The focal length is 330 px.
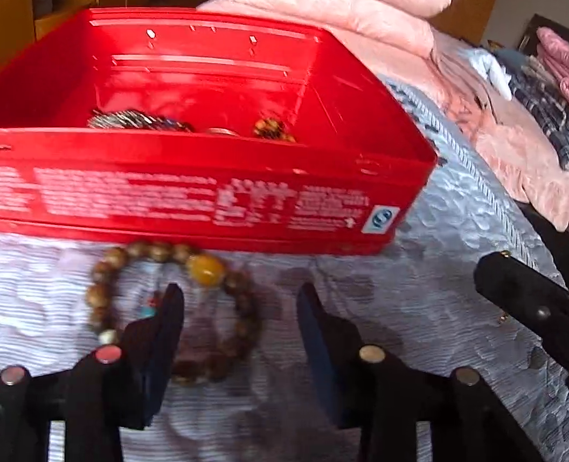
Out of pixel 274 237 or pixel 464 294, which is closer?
pixel 274 237

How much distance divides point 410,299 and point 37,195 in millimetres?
197

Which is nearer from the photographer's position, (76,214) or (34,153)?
(34,153)

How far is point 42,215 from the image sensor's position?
127 millimetres

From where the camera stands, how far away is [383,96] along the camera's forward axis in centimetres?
19.4

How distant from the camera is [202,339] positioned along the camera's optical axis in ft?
0.433

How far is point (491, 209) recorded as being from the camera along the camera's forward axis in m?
0.260

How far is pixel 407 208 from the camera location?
0.163 metres

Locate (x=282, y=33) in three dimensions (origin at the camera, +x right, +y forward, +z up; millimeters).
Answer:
(3, 284, 193)

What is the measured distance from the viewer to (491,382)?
146mm

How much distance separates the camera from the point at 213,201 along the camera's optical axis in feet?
0.453

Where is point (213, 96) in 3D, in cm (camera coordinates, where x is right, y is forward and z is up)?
(-6.3, 27.6, 12.2)

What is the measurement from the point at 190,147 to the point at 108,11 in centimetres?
24.5

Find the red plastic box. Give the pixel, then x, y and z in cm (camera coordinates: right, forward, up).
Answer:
(187, 193), at (-4.0, 13.3, 1.5)

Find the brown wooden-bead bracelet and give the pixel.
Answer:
(243, 305)

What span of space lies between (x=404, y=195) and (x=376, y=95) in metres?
0.087

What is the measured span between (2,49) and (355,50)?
62.76 inches

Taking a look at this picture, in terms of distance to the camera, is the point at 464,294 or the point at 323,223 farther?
the point at 464,294

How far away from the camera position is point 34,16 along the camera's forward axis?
110.1cm
